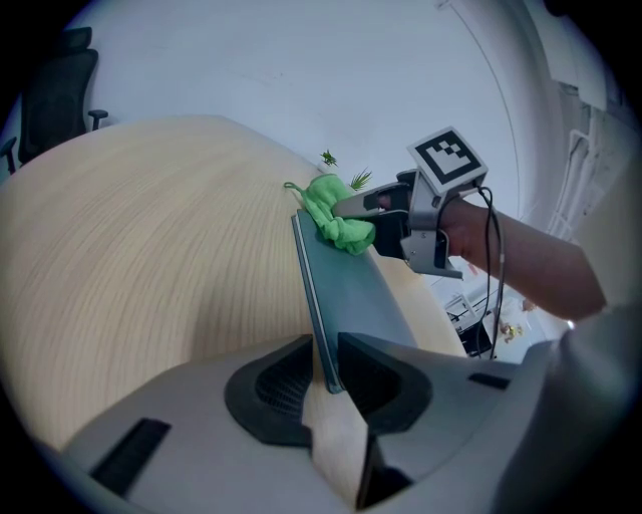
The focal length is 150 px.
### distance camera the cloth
179 mm.

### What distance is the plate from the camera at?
No plate visible.

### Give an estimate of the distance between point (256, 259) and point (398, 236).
177 mm.

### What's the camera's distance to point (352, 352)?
87 mm.

